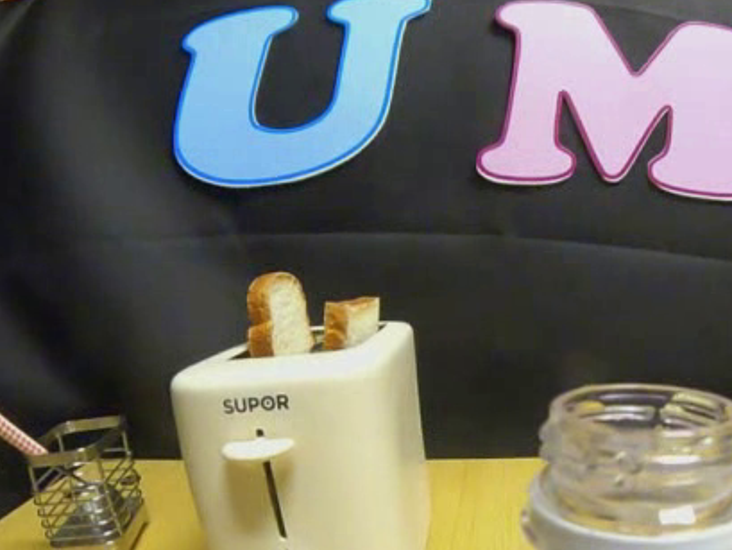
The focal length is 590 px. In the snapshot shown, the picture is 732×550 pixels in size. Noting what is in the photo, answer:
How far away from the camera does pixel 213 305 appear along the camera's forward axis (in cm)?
66.6

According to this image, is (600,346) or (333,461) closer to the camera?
(333,461)

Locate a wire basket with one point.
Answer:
(86, 493)

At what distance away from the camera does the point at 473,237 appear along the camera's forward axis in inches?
25.22

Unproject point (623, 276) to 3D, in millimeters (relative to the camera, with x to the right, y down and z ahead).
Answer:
(286, -4, 620)

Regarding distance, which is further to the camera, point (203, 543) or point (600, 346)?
point (600, 346)

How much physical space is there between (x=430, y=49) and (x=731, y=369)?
588 mm

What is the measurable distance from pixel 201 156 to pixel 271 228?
0.15 m

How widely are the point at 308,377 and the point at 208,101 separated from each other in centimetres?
55.5

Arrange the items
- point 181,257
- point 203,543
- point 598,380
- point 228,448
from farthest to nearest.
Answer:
1. point 181,257
2. point 598,380
3. point 203,543
4. point 228,448

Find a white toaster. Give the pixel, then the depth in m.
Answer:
[306,493], 0.269 m

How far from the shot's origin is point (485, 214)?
642 millimetres

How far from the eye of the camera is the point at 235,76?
0.69 meters

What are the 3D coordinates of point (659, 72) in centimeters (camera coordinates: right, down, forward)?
(31.8, -31.3, 63.9)

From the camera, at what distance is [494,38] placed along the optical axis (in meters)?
0.66

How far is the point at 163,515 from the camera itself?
18.27 inches

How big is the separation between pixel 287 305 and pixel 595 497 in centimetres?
34.5

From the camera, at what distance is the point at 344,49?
679 mm

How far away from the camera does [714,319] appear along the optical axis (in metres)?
0.60
